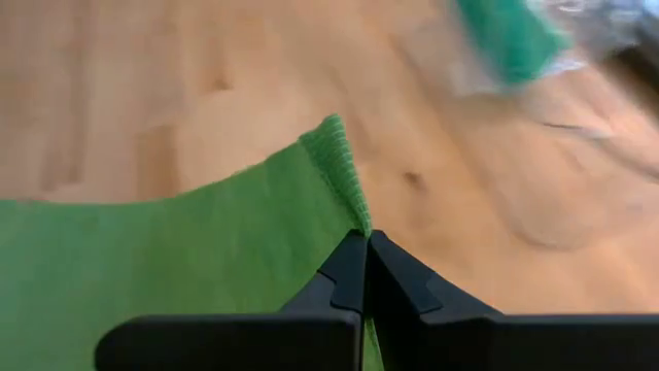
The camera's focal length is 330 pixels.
Need depth of point <490, 59> from the camera. A rough figure will do. Tell me briefly. The z-distance from the camera to point <490, 59> is 24 cm.
Distance from camera to point <205, 67> minus distance to point <53, 291>: what is it? A rough figure will do. Tell me briefly. Seen from the camera, point <205, 67> lies further off than point <53, 291> by about 9 cm.
Is the separation between point <145, 194> and the camera under 50 cm? Yes or no? Yes
Find the depth of point <140, 250>. A rough figure will do. Tell me briefly. In this image, the depth of point <140, 250> is roughly 23 cm.
What's the depth to point <481, 159>? A rough figure will do. Tell me briefly. Point <481, 159> is at a depth of 24 cm.
